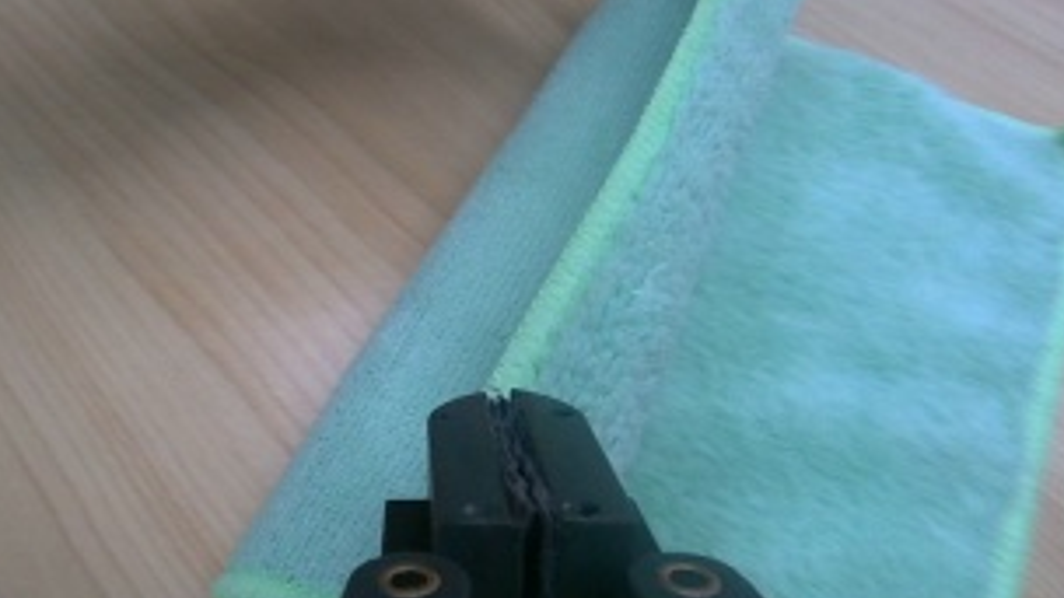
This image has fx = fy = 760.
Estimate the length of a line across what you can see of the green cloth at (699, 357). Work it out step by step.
Physical size: about 16.1 cm
Edge pixels: (402, 300), (1048, 425)
Size in the image = sqrt((1048 - 402)^2 + (425 - 300)^2) = 658 px
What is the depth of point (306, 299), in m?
0.196
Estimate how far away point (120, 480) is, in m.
0.171
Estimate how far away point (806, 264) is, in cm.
20.6
